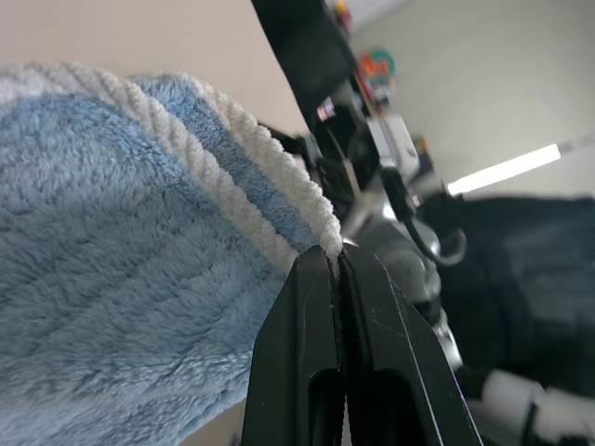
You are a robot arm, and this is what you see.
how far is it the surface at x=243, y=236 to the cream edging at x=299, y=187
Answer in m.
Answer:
0.023 m
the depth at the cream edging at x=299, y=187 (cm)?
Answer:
10.3 cm
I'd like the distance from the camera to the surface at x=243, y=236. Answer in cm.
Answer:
10.9 cm
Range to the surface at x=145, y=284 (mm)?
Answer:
97 mm
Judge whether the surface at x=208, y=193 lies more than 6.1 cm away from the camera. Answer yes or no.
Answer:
yes
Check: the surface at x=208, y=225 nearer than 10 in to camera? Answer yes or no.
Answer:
yes
